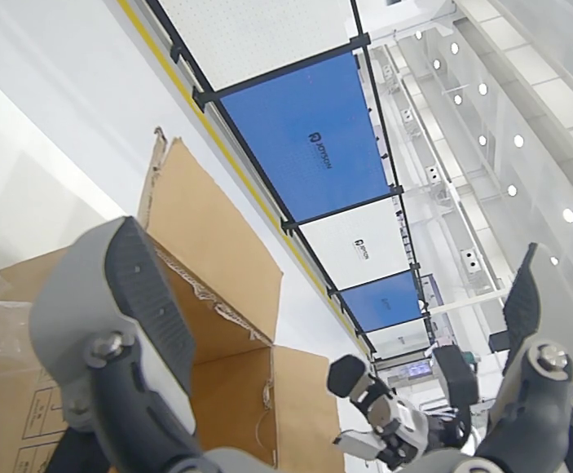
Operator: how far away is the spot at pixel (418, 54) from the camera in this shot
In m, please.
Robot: Around 7.19 meters.
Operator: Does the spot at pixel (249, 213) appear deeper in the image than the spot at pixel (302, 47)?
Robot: Yes.
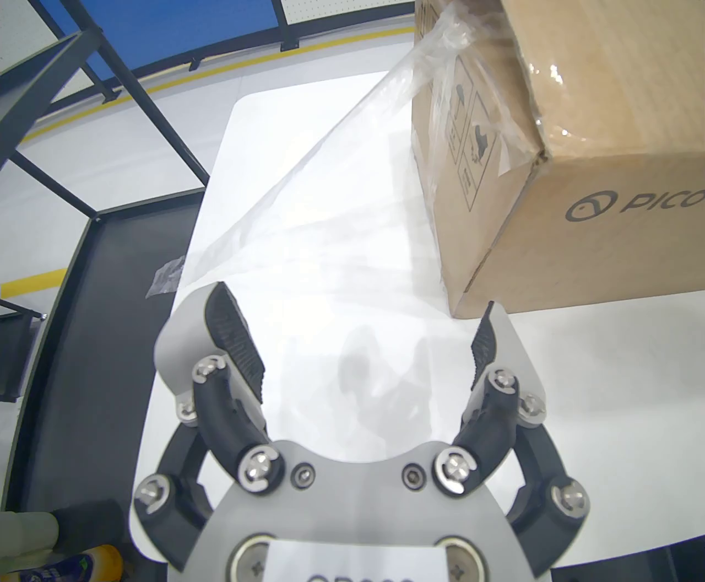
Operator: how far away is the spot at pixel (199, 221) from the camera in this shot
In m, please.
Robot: Around 0.32 meters.
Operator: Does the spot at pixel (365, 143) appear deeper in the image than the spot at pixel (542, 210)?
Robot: Yes.
